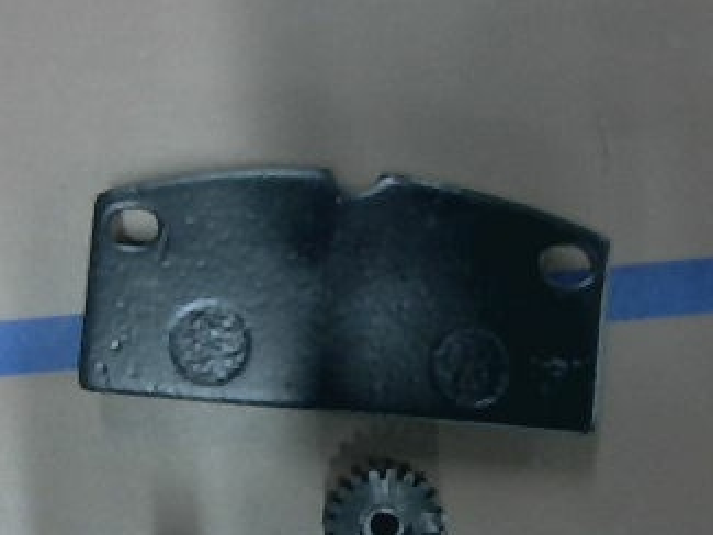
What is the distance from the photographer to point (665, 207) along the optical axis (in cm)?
18.7

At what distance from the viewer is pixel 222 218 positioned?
0.175 m

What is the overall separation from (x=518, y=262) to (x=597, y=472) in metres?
0.043

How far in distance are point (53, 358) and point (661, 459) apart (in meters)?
0.113

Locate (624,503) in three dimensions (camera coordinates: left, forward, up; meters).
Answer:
(-0.049, 0.186, -0.043)

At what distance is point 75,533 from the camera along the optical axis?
0.603ft

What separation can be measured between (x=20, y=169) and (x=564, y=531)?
0.120 metres

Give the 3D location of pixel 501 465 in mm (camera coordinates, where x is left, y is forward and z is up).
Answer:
(-27, 186, -37)

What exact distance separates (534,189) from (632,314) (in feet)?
0.096

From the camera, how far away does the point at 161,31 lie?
0.186 m

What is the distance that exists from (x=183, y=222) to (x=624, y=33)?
3.42 inches

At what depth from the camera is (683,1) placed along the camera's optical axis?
18.8cm

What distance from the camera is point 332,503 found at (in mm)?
182

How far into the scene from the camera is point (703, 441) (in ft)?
0.612

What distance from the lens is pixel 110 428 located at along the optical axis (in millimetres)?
184

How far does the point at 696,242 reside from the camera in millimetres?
187

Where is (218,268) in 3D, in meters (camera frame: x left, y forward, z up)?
(0.024, 0.174, 0.000)

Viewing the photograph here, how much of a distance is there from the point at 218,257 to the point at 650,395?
0.083 metres
